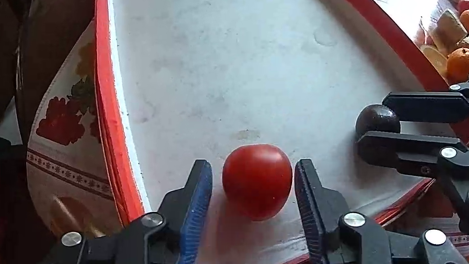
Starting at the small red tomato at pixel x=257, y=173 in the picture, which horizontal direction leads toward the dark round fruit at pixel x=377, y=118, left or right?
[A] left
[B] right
[B] right
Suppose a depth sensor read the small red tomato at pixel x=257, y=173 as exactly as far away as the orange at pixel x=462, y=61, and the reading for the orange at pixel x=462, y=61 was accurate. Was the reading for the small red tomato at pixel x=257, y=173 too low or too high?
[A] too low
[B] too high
[B] too high
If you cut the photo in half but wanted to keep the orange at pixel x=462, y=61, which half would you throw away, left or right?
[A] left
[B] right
[A] left
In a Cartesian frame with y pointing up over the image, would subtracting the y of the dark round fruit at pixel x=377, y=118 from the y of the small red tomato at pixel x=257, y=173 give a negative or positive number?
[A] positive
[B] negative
[B] negative
